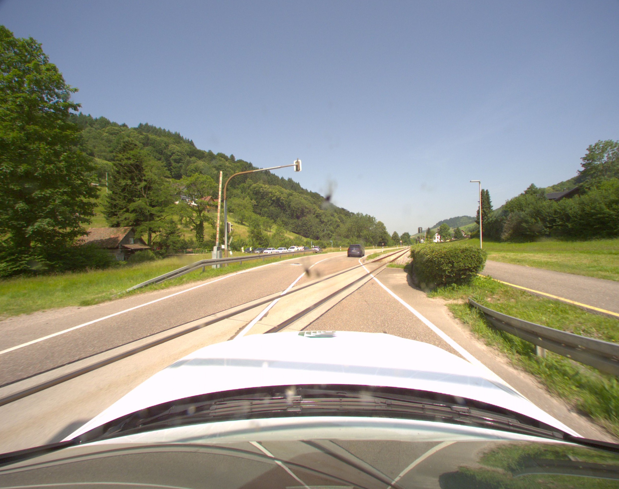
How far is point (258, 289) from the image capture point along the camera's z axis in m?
7.57

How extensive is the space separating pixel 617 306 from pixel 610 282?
301 centimetres

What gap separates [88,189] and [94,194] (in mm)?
1012

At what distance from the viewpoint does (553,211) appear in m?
51.5

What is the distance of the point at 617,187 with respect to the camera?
149 ft

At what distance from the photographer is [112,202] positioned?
44.4 meters

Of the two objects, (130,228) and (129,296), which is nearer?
(129,296)

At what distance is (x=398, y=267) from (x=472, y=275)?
293 inches

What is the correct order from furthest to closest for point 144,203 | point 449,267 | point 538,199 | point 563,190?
point 563,190 → point 538,199 → point 144,203 → point 449,267

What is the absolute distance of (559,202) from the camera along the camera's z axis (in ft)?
169

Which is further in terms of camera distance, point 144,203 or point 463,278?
point 144,203

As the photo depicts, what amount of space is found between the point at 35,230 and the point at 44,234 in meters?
1.36

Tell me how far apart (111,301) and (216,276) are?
4321 millimetres

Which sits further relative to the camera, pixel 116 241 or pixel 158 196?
pixel 158 196

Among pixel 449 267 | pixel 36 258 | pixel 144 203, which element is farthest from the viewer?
pixel 144 203

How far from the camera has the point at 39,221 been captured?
17.6m

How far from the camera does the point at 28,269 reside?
17.8m

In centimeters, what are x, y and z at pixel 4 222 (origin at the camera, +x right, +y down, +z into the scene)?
(-2238, -148, 1678)

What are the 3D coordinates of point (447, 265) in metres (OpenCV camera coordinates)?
(3.71, 0.62, 6.44)

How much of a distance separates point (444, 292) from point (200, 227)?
213 ft

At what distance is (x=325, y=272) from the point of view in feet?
39.4

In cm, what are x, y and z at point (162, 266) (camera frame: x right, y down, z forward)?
(-1639, 246, 2511)

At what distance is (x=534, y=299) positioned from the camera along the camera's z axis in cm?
502
